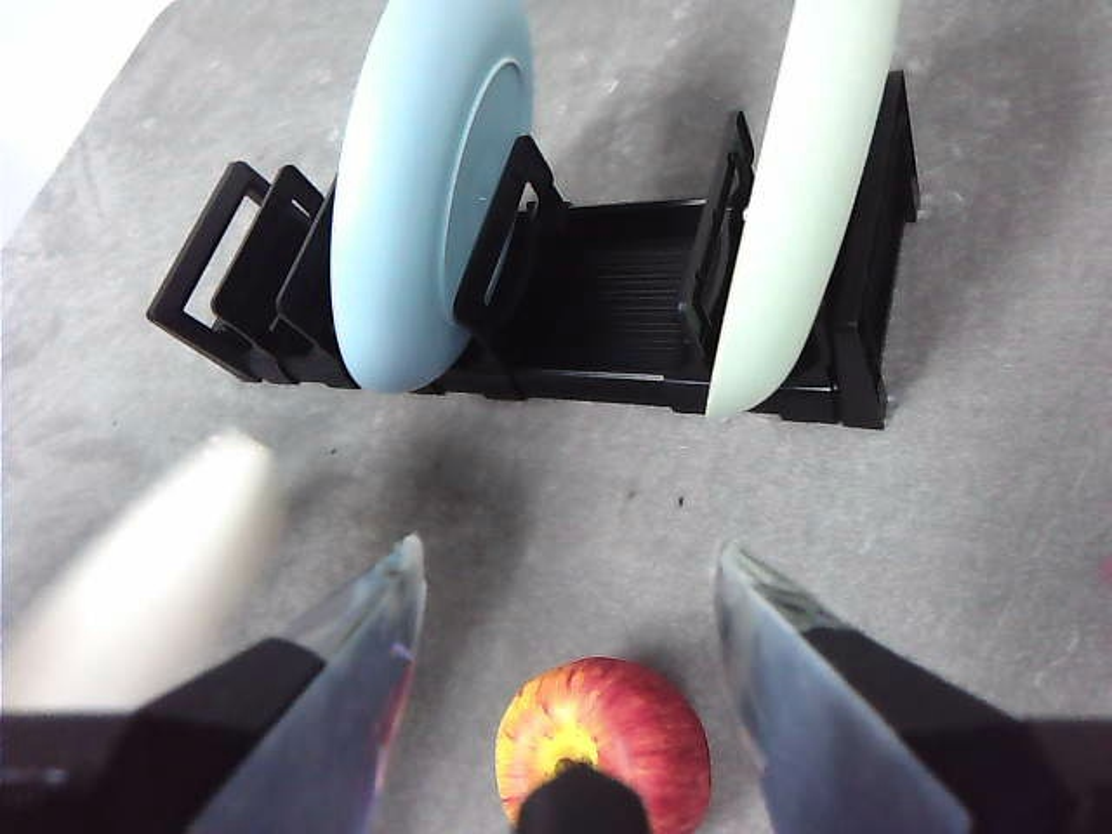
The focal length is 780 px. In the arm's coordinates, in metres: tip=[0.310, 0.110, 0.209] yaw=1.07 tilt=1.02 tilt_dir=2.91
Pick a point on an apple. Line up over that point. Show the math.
Apple: at (608, 713)
Spot straight below the gripper: (776, 770)
Offset right in the picture ~ -0.041 m
Offset up in the picture ~ 0.008 m
Picture right, in the arm's axes = (cos(yaw), sin(yaw)) = (cos(1.07), sin(1.07)) = (0.480, 0.877)
Picture up, in the arm's axes = (-sin(yaw), cos(yaw)) = (-0.877, 0.480)
Move = offset right * picture right + offset up * picture up = -0.041 * (0.480, 0.877) + 0.008 * (-0.877, 0.480) = (-0.027, -0.032) m
New position = tip + move = (0.310, 0.110) + (-0.027, -0.032) = (0.283, 0.078) m
Distance to move = sqrt((-0.027)**2 + (-0.032)**2) = 0.042 m
Lined up already (within 0.02 m)? 0.042 >= 0.02, so no
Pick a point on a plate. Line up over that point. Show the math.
Plate: at (442, 105)
Spot straight below the gripper: (776, 770)
Offset right in the picture ~ -0.062 m
Offset up in the picture ~ 0.196 m
Picture right, in the arm's axes = (cos(yaw), sin(yaw)) = (cos(1.07), sin(1.07)) = (0.480, 0.877)
Picture up, in the arm's axes = (-sin(yaw), cos(yaw)) = (-0.877, 0.480)
Move = offset right * picture right + offset up * picture up = -0.062 * (0.480, 0.877) + 0.196 * (-0.877, 0.480) = (-0.202, 0.040) m
New position = tip + move = (0.310, 0.110) + (-0.202, 0.040) = (0.108, 0.150) m
Distance to move = sqrt((-0.202)**2 + 0.040**2) = 0.206 m
Lined up already (within 0.02 m)? 0.206 >= 0.02, so no
